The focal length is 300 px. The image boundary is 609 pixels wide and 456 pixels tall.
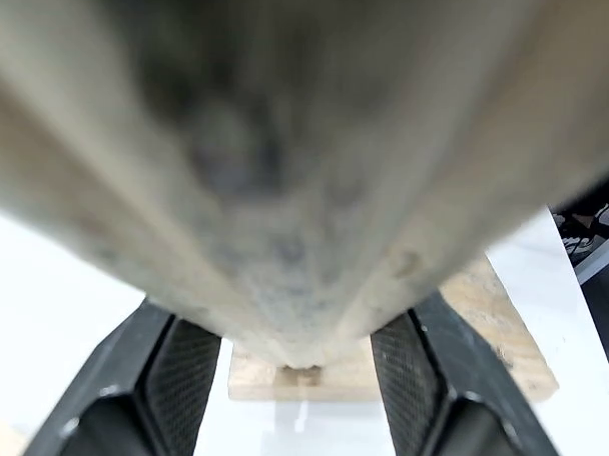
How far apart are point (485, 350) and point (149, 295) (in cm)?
6.9

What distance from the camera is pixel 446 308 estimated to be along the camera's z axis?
65 mm

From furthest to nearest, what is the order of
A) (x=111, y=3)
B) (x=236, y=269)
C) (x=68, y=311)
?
(x=68, y=311) → (x=236, y=269) → (x=111, y=3)

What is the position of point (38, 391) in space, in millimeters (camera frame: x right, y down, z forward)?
(-170, 105, 188)

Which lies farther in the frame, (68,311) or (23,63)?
(68,311)

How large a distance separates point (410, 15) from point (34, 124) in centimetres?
4.3

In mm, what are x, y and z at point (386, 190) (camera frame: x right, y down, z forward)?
(12, -5, 44)

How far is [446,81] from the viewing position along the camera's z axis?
34 millimetres

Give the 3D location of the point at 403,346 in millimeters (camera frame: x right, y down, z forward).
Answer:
(21, 26, 64)

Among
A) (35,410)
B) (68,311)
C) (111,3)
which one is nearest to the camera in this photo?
(111,3)

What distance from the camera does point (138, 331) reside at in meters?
0.060

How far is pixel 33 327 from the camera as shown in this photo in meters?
0.215

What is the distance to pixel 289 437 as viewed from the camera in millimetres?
184

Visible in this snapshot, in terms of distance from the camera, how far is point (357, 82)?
0.113 ft

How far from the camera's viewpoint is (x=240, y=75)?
32 millimetres

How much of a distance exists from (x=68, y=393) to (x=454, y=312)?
3.00 inches

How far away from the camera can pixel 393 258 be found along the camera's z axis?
0.182 ft

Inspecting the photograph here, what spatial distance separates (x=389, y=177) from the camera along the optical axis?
42 millimetres

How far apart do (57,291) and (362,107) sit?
0.291 m

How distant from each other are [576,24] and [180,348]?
76 millimetres

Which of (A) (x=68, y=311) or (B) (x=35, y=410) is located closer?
(B) (x=35, y=410)

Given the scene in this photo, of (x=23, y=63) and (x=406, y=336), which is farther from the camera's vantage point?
(x=406, y=336)
